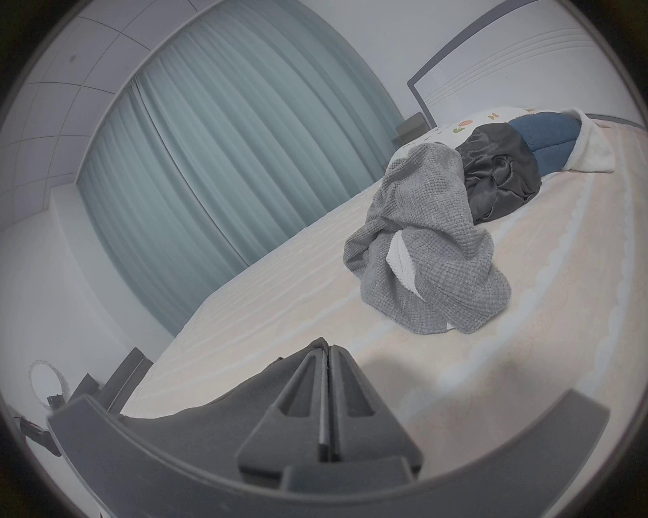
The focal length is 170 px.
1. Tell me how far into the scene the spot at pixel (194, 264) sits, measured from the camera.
approx. 1.45 m
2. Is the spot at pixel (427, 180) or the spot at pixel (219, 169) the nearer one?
the spot at pixel (427, 180)
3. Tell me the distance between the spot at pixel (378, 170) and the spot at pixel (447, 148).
approx. 1.30 m
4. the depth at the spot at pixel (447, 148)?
approx. 0.16 m
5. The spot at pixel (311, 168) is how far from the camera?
approx. 1.21 m
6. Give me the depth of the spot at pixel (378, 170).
approx. 1.28 m
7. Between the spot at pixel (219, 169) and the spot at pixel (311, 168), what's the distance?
approx. 0.71 m
